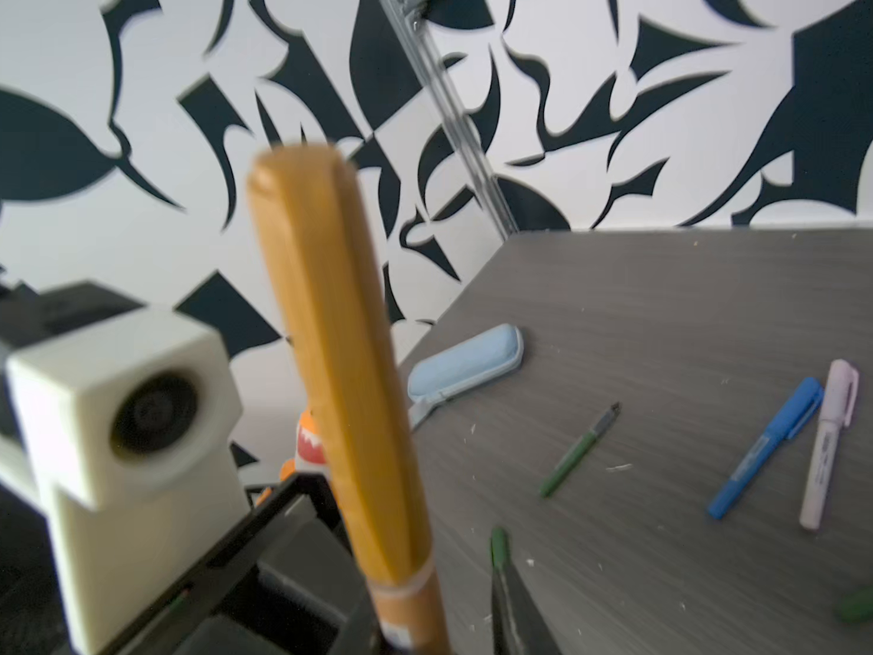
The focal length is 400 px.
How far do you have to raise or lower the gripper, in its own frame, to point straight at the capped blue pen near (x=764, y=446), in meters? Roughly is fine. down by 0.11
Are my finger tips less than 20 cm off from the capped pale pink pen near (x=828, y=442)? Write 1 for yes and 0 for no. 0
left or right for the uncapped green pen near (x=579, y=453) right
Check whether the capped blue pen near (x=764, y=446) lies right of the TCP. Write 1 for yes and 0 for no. 1
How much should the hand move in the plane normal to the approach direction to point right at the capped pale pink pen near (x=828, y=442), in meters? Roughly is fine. right by 0.28 and down by 0.10
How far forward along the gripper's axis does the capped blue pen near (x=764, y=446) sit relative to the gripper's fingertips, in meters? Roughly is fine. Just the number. 0.19
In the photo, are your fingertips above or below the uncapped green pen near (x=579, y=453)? below
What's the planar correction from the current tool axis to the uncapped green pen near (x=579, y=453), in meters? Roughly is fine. right by 0.13 and down by 0.18
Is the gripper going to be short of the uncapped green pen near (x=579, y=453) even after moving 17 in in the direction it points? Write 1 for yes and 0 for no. 0
